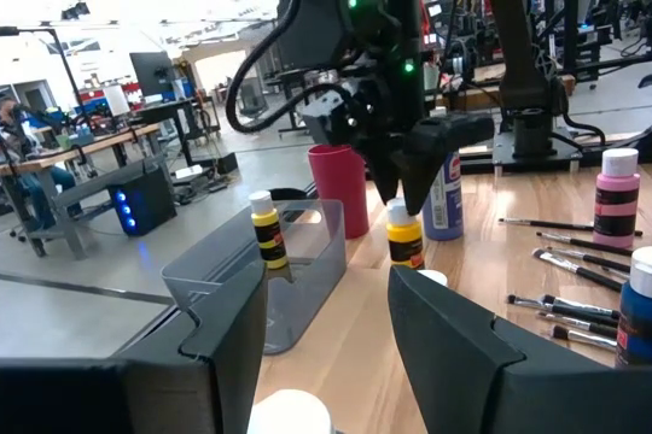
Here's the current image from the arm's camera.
[request] Project the centers of the small pink bottle located at (620, 176) and the red cup onto the image's horizontal axis. Which end of the resulting interval, right or left, comes from the red cup?
[reply] left
[request] If the robot visits the small pink bottle located at (620, 176) first and then the red cup, which way does it travel between them, left or right?
[reply] left
